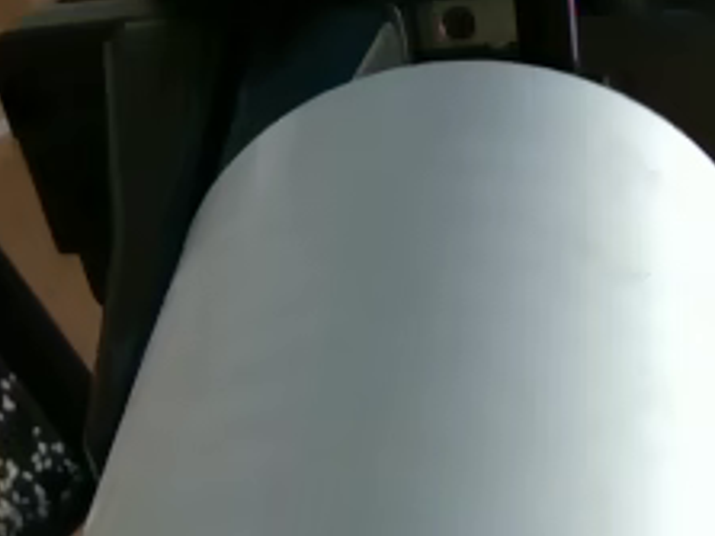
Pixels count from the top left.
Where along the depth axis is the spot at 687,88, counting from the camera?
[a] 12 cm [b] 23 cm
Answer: b
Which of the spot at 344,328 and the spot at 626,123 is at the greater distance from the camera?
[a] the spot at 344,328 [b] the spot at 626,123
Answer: b
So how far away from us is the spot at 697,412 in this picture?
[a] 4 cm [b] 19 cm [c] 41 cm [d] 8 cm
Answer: d
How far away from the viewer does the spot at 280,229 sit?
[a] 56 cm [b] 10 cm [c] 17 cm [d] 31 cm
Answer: b
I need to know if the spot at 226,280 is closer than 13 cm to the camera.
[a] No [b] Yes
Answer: b
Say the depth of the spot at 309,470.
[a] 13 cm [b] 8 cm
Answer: b
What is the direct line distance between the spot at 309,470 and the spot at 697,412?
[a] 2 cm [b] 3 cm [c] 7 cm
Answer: b
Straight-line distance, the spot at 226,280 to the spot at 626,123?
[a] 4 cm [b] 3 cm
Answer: a
